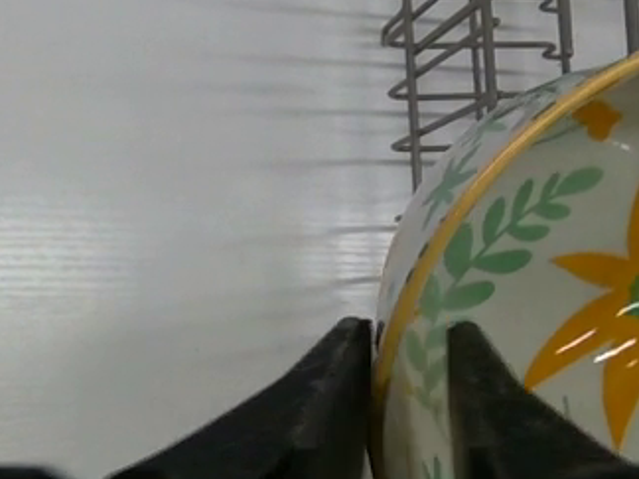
<question>How far back from the lens is pixel column 450, row 180? (Unit: centimeters) Reply in plain English.</question>
<answer>It's 13.7 cm away.</answer>
<question>What's the spatial distance between pixel column 568, row 99 and the bowl at column 628, row 274? (Unit: centimeters) Reply in plain English.</question>
<answer>approx 7.7 cm</answer>
<question>Is the bowl at column 628, row 274 out past 30 cm from the camera?</question>
<answer>No.</answer>
<question>Tell which is farther away: pixel column 616, row 399 or pixel column 281, row 0. Reply in plain English.</question>
<answer>It would be pixel column 281, row 0.</answer>
